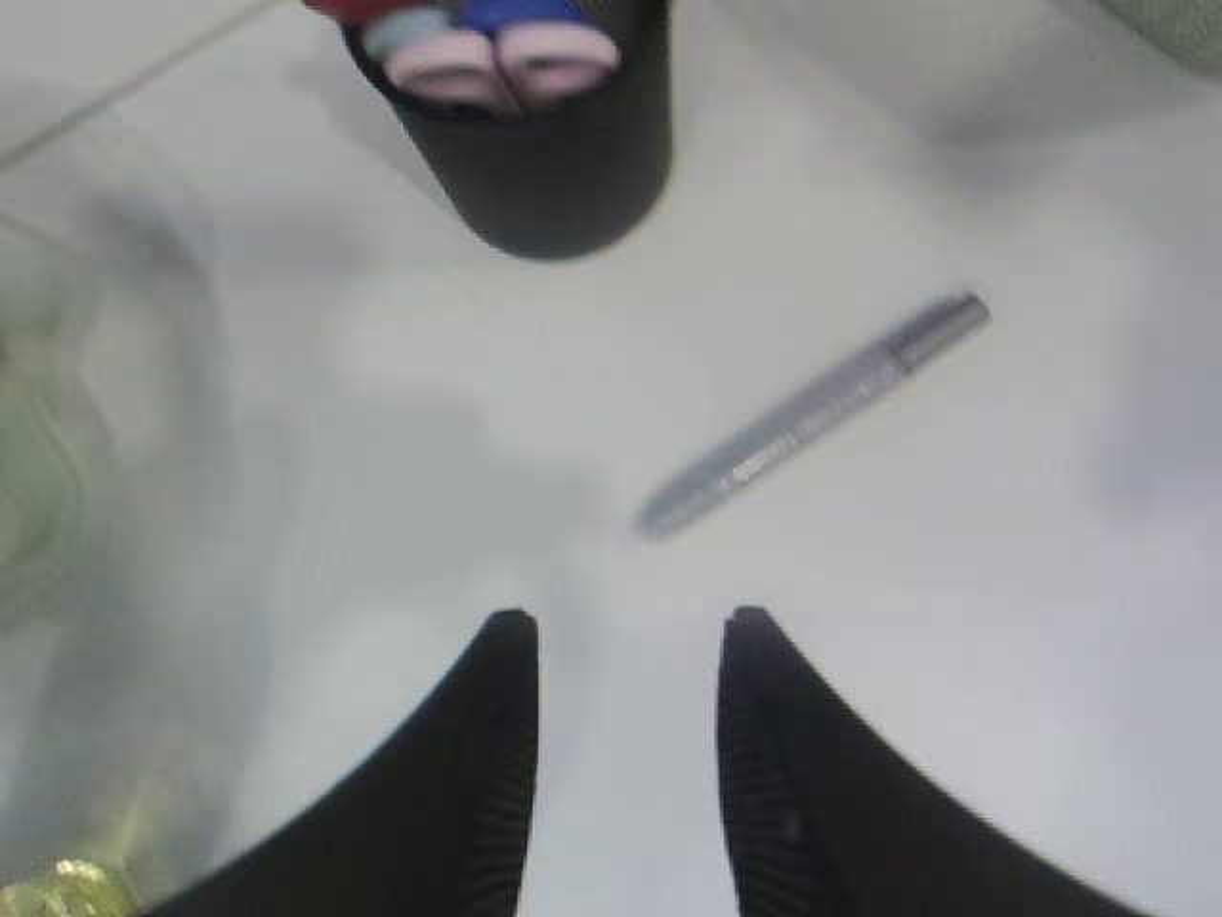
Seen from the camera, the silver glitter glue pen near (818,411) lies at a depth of 301 mm.
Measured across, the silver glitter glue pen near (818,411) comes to 17 mm.
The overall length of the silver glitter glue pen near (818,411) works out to 131 mm.
